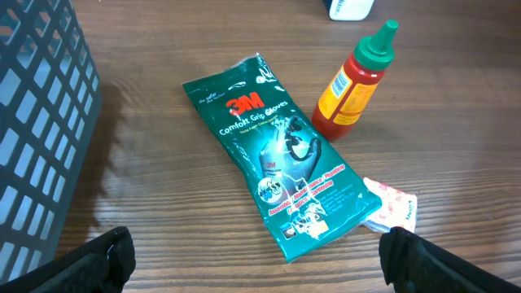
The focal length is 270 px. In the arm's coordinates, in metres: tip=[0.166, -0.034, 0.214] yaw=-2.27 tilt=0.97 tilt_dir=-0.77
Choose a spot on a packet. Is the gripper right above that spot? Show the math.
Packet: pixel (315, 202)
Spot straight below the gripper: (235, 277)
Gap right in the picture ≈ 0.090 m
Gap up in the picture ≈ 0.081 m
Picture right, in the arm's axes = (cos(yaw), sin(yaw)) = (cos(-2.27), sin(-2.27)) = (-0.644, -0.765)
Picture up, in the arm's axes = (-sin(yaw), cos(yaw)) = (0.765, -0.644)
Move = gap right × picture right + gap up × picture up = 0.090 × (-0.644, -0.765) + 0.081 × (0.765, -0.644) = (0.004, -0.121) m
Target = tip + move = (0.166, -0.034) + (0.004, -0.121) = (0.170, -0.155) m
Length of the move = √(0.004² + (-0.121)²) = 0.121 m
Lined up (within 0.02 m)? 0.121 ≥ 0.02, so no
